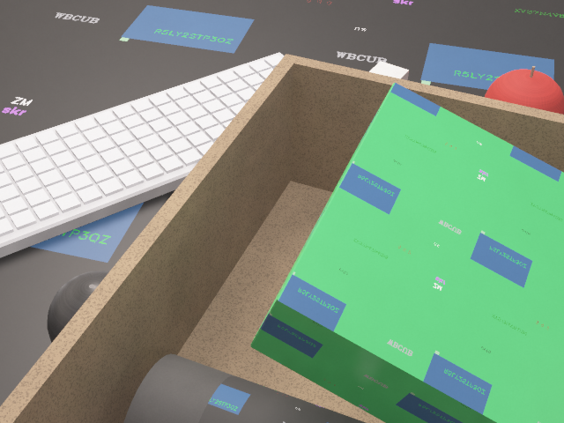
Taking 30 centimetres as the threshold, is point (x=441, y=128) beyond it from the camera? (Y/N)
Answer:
Y
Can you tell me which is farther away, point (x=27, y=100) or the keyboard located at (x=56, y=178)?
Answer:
point (x=27, y=100)
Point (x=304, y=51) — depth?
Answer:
87.4 centimetres
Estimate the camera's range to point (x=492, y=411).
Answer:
36.4 centimetres
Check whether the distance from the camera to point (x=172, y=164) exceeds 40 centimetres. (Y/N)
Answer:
Y
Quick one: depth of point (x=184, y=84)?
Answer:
79.6 centimetres
